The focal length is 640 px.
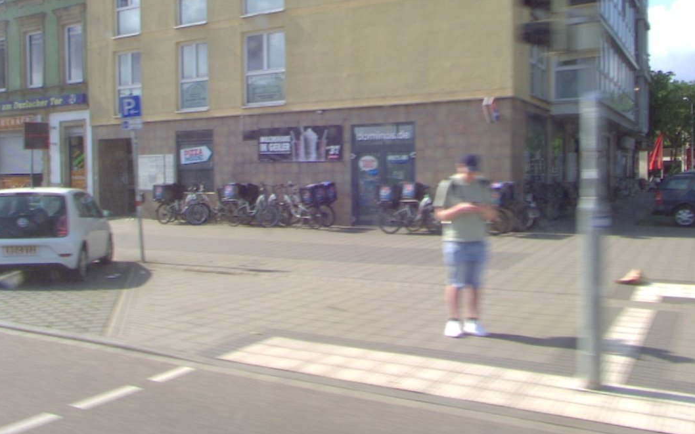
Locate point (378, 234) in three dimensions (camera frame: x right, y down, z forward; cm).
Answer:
(79, 43, 1681)

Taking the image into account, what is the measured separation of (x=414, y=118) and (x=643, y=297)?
31.5 ft

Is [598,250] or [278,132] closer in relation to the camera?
[598,250]

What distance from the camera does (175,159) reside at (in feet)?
71.2

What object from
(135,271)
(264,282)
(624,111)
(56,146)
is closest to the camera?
(264,282)

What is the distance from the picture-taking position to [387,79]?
57.5ft

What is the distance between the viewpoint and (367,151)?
59.4 ft

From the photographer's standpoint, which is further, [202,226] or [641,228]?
[202,226]

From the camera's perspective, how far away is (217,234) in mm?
17799

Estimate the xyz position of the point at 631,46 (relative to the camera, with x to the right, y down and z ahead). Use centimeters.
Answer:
(1488, -859, 3375)

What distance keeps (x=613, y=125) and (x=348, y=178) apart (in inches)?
499

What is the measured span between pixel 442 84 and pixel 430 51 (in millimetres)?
910

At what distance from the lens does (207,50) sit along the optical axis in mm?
20552

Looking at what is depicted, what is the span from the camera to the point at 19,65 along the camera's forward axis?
2579 centimetres

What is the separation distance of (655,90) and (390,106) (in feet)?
143

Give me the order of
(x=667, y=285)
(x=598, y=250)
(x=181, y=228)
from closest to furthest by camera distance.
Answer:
(x=667, y=285), (x=598, y=250), (x=181, y=228)

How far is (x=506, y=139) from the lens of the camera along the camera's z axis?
57.4 ft

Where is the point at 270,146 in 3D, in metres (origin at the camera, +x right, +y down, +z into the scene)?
(-2.36, -2.09, 19.64)

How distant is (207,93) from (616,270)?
46.6ft

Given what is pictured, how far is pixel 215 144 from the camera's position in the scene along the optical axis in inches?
816

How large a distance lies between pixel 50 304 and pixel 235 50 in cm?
1352

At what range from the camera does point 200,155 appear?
21114 mm

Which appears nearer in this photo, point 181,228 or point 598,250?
point 598,250
